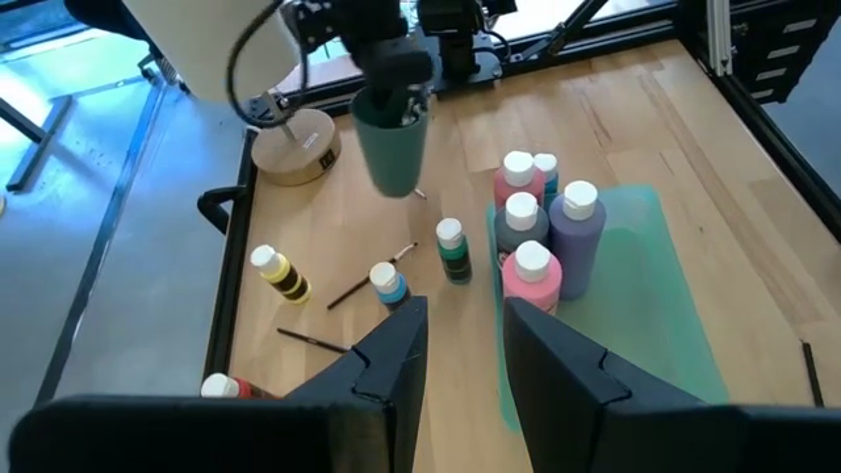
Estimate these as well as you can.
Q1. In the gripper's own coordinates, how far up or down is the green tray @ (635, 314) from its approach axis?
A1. 17.6 cm down

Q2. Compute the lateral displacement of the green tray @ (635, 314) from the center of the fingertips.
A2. 21.7 cm to the right

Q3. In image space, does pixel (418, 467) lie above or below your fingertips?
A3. below

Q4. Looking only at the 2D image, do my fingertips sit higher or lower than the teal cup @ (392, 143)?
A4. lower

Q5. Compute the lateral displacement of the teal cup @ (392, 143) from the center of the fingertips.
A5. 4.5 cm to the left

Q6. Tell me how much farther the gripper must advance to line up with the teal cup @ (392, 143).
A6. 35.6 cm

